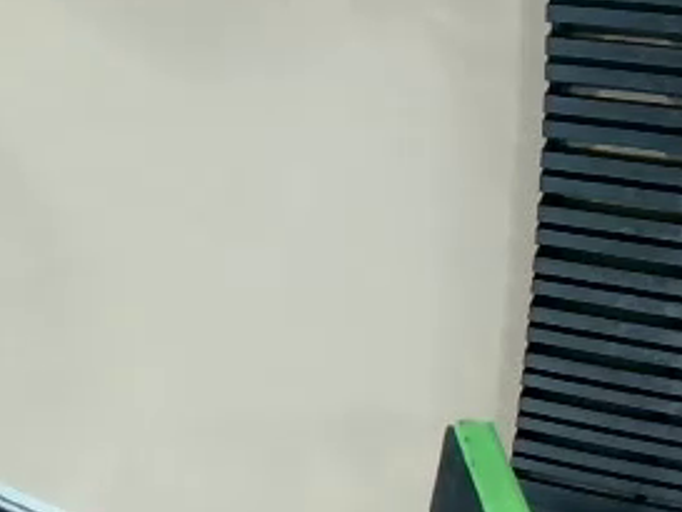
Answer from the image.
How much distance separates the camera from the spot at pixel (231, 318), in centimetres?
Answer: approx. 34.1 cm
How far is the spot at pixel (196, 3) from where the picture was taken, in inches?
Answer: approx. 11.6 in
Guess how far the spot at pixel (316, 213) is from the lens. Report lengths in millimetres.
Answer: approx. 308 mm
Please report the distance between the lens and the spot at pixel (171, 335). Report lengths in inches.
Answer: approx. 14.1 in
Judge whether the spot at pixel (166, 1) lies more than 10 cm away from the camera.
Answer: yes
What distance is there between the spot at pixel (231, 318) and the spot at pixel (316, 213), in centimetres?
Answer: approx. 6.1 cm
